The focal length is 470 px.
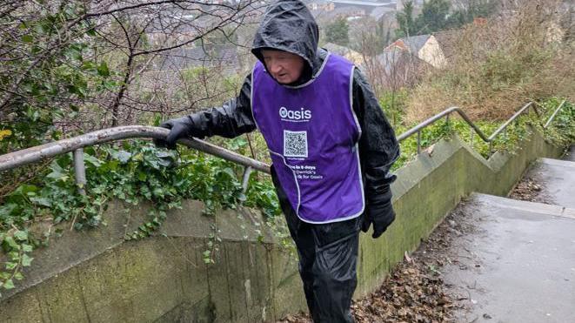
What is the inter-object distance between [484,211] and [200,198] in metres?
4.54

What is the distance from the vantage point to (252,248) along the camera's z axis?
9.28ft

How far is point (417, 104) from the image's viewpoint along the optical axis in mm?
11656

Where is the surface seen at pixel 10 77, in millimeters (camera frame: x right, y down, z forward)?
(-1398, -422, 2354)

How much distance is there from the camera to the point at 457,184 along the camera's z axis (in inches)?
237

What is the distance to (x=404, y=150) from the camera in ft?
20.6

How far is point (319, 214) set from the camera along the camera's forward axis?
2.25 m

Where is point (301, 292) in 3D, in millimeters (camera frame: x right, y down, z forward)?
(100, 942, 3340)

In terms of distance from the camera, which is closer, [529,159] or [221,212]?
[221,212]

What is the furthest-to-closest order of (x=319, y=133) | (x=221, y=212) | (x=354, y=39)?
(x=354, y=39)
(x=221, y=212)
(x=319, y=133)

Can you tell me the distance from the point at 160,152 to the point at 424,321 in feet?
8.42

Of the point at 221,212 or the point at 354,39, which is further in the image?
the point at 354,39

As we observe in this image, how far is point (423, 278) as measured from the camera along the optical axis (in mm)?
4395

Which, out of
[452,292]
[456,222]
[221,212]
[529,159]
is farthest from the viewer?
[529,159]

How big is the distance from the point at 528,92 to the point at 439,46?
4071mm

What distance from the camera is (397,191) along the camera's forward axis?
170 inches

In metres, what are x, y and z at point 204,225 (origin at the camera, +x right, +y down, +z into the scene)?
(-0.45, 0.35, 2.51)

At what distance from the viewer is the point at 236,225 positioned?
2736mm

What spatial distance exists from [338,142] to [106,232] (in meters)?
1.10

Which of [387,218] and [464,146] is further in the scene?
[464,146]

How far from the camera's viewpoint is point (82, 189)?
199 cm

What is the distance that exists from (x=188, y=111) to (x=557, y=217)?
4797 millimetres

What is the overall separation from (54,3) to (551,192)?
8925 millimetres
